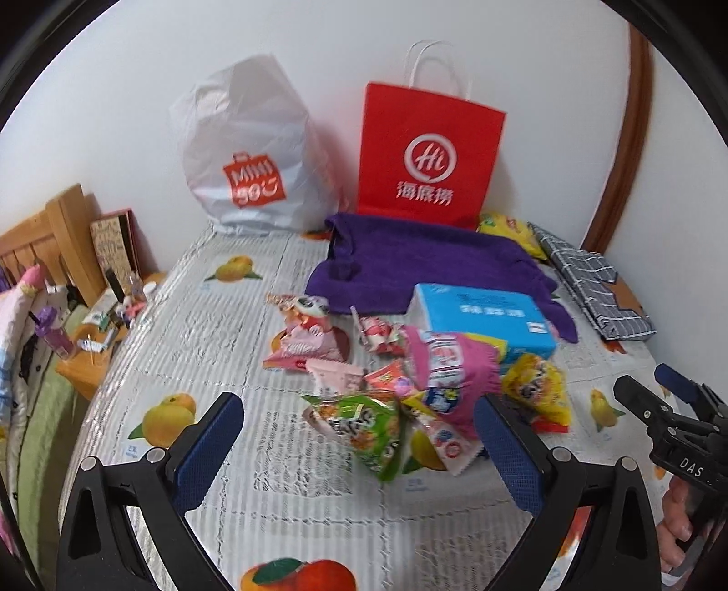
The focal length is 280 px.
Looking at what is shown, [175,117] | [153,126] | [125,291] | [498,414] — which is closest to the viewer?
[498,414]

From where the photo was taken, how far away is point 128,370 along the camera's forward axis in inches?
9.10

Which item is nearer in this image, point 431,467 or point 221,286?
point 431,467

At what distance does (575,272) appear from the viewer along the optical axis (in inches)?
15.99

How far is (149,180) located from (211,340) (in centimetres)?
52.7

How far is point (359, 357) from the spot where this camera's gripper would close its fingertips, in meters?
0.158

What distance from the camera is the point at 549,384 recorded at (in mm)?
212

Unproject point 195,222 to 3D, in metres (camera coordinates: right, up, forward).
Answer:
(-0.397, 0.226, 0.570)

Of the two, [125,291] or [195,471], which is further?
[125,291]

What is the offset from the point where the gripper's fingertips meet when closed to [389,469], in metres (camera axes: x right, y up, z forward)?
(0.024, -0.084, 0.062)

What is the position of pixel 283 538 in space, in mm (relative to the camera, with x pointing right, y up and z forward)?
(-54, -161, 149)

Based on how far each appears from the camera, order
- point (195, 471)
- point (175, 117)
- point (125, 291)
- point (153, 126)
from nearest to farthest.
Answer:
point (195, 471), point (175, 117), point (153, 126), point (125, 291)

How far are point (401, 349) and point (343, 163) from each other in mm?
415

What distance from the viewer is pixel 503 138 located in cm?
45.3

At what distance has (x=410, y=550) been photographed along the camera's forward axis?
0.150m

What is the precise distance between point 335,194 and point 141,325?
1.215 feet

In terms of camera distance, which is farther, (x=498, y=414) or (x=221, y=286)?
(x=221, y=286)

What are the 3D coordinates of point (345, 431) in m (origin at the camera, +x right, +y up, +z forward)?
(-0.010, -0.083, 0.189)

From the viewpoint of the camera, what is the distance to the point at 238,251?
0.411 metres

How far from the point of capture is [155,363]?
0.246 metres

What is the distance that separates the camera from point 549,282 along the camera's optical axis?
37.9 cm

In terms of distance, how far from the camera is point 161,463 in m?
0.058

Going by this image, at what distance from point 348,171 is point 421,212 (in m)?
0.180

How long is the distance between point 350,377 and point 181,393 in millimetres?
169

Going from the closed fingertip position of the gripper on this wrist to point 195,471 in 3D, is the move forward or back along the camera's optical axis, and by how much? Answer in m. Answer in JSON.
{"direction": "back", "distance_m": 0.065}

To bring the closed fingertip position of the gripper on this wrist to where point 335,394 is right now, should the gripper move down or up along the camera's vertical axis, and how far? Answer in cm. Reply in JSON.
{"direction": "down", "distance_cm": 3.1}

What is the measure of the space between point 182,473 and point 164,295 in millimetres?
355
